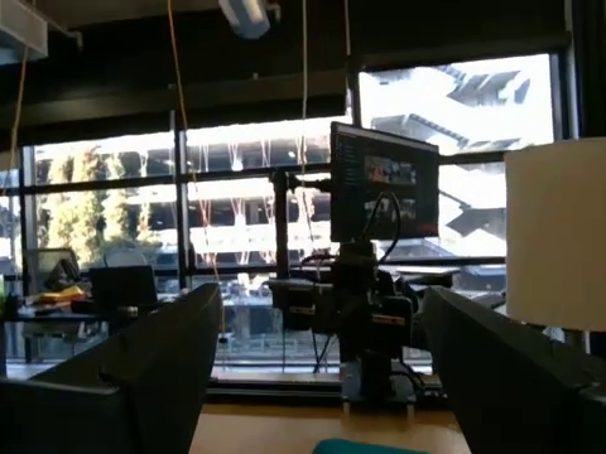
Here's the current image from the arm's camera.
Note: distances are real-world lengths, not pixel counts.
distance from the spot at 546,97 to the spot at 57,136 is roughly 4.3 m
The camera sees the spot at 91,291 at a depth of 2.3 m.
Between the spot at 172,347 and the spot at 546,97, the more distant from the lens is the spot at 546,97.
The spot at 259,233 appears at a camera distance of 3.7 m.
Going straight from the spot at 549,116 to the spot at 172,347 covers 3.9 m.
